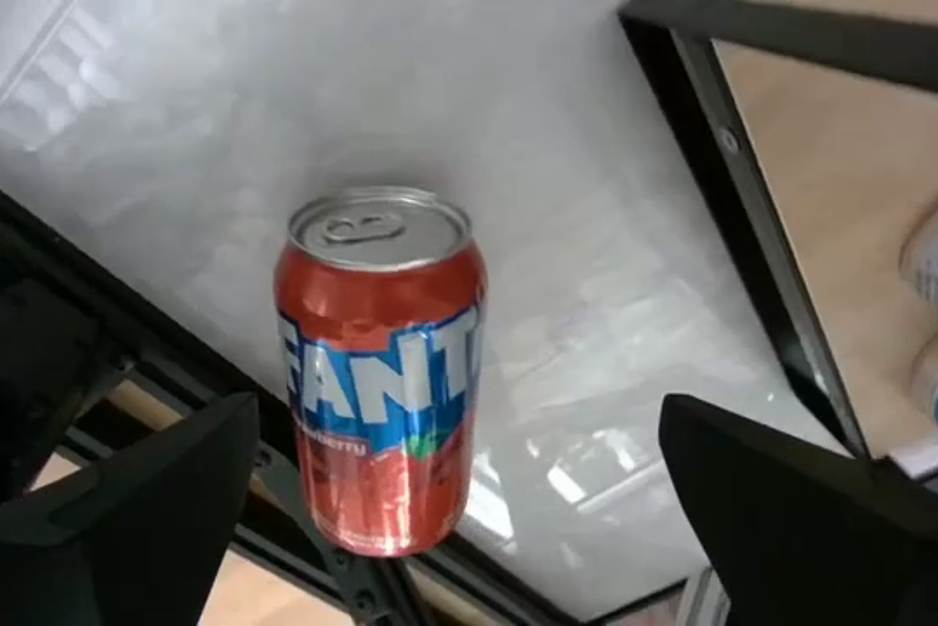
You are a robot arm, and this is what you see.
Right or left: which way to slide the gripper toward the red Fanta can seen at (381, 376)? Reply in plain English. With respect to the fingers, the red Fanta can seen at (381, 376) is located on the left.
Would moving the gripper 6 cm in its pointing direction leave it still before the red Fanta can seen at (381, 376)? no
